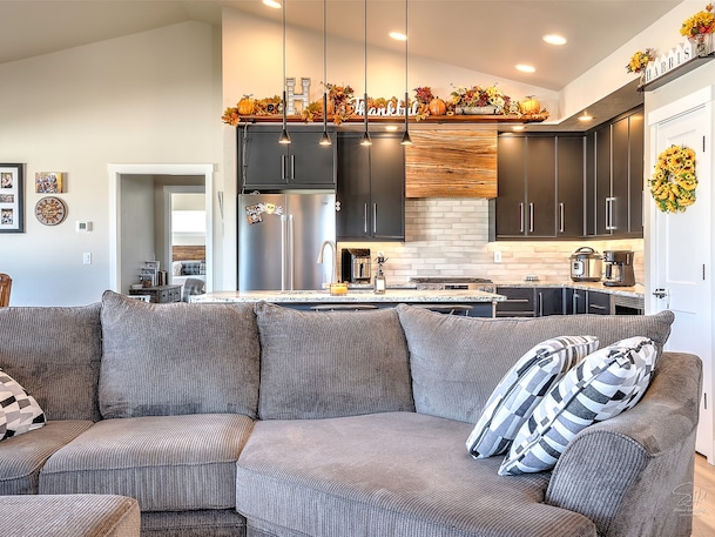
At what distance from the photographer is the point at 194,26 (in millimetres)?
6043

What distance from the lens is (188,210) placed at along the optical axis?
8812mm

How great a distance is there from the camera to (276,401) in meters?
2.31

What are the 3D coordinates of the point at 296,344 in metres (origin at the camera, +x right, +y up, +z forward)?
(-0.25, -0.32, 2.36)

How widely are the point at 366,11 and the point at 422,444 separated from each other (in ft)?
13.3

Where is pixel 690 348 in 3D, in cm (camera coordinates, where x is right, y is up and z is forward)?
(193, -46, 332)

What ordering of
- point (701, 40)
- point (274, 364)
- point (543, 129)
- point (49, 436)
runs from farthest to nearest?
1. point (543, 129)
2. point (701, 40)
3. point (274, 364)
4. point (49, 436)

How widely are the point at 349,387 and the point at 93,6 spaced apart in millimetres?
4556

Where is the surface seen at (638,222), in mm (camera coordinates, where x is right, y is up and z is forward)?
(2233, 364, 4560)

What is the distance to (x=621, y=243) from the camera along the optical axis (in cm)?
543

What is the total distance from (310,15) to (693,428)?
15.5 ft

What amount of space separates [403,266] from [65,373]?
4.08m

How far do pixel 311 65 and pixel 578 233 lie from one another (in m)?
3.12

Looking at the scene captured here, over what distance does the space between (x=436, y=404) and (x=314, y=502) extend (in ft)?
2.60

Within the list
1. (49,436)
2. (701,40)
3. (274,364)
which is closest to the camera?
(49,436)

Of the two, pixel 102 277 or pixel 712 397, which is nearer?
pixel 712 397

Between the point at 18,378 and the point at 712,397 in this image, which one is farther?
the point at 712,397

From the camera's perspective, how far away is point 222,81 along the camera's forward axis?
5656 mm

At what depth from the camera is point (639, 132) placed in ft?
15.0

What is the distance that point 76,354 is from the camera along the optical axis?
2315mm

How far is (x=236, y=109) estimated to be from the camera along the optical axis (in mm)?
5162

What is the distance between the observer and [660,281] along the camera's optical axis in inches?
143

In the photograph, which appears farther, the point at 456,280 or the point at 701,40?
the point at 456,280
